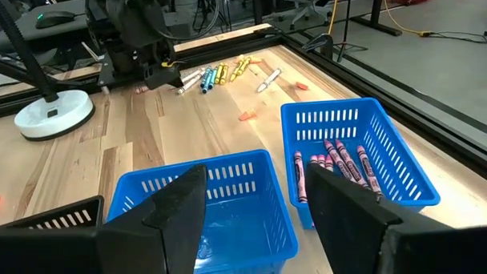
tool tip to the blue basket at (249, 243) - 165 millimetres
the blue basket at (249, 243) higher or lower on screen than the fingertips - lower
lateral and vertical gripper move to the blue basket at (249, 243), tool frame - right 2 millimetres; down 133 millimetres
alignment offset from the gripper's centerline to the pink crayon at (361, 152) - right 138 millimetres; down 78 millimetres
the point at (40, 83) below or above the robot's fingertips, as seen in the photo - above
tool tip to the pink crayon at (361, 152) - 242 millimetres
